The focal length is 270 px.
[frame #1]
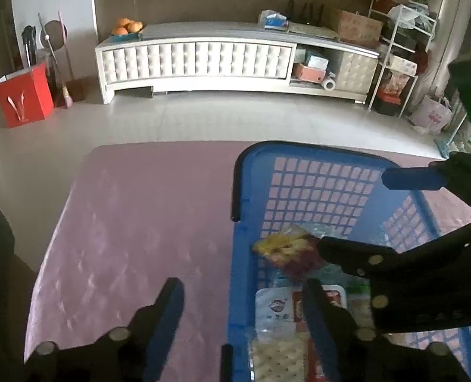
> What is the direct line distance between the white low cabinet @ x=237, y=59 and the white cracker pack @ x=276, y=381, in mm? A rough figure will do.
1482 mm
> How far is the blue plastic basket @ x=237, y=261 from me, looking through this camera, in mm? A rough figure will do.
149 mm
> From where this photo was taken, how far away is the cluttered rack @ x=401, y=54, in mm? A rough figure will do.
1285 mm
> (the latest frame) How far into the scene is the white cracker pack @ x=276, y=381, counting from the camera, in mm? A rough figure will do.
164 mm
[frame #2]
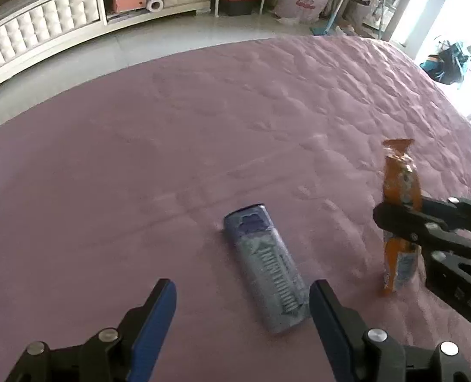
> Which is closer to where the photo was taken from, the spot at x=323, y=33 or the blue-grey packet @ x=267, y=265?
the blue-grey packet @ x=267, y=265
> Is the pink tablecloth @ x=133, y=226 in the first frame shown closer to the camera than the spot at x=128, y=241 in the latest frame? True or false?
false
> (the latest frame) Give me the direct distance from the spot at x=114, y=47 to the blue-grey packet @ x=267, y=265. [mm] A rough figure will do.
1304 mm
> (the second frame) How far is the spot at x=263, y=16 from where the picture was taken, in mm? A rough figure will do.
1304 mm
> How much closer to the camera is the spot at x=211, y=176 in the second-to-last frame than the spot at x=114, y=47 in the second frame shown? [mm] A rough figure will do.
661 mm
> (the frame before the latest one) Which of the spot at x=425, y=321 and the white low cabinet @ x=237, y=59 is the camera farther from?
the white low cabinet @ x=237, y=59
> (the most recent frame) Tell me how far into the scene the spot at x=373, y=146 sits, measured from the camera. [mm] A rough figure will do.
229 mm
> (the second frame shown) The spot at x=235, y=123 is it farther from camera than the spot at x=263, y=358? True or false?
true
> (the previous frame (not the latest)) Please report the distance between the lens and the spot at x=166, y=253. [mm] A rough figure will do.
284 mm
